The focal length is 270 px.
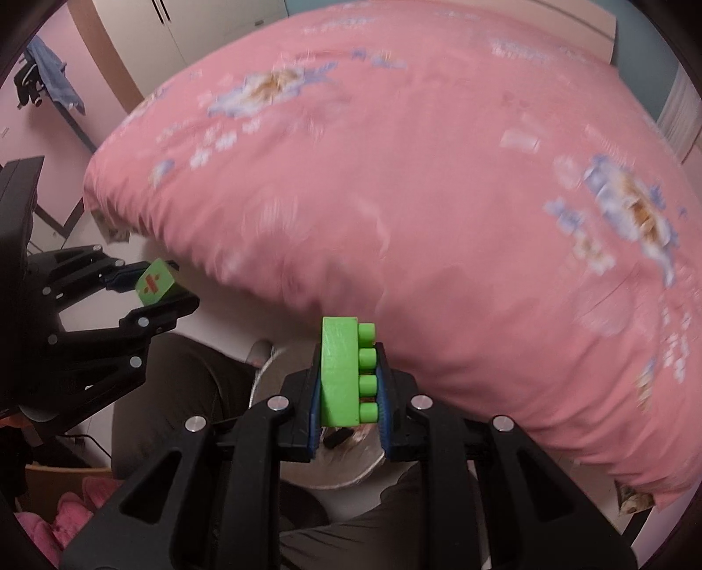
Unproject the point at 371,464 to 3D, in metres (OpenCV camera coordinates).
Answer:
(0.036, 0.273, 0.352)

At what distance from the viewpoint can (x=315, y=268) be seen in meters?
0.185

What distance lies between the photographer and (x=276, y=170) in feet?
0.718

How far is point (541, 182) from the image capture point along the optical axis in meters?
0.197

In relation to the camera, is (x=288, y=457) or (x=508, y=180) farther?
(x=508, y=180)

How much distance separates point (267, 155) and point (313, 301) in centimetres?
15.6

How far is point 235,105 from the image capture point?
1.118 feet

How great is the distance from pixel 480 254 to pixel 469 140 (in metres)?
0.167

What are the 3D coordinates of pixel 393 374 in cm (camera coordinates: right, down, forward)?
(1.8, 3.3, 9.9)

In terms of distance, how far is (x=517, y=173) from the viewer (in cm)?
20.4

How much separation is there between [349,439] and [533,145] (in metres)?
0.668

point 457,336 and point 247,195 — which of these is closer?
point 457,336

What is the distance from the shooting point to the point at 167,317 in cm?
14.0

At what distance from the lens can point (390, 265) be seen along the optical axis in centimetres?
16.8

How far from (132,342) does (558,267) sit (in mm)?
273

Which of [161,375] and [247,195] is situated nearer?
[247,195]

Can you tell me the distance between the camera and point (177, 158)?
0.963ft
